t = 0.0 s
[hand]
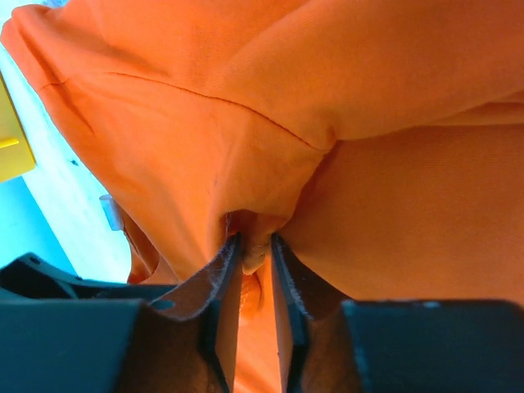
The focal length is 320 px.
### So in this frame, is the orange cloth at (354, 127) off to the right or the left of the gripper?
Right.

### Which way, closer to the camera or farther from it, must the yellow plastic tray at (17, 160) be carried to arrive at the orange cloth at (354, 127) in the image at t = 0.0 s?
Closer.

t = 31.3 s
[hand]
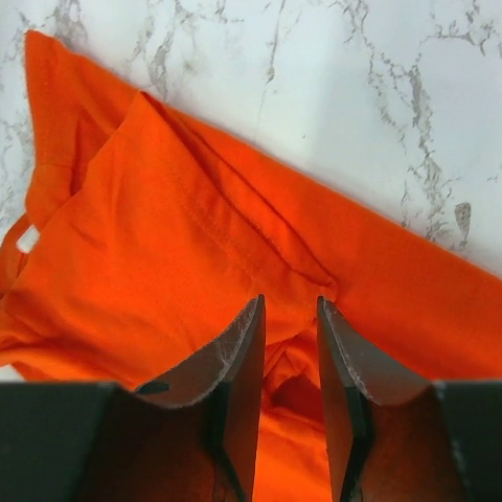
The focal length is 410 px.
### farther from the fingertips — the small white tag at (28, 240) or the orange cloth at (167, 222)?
The small white tag.

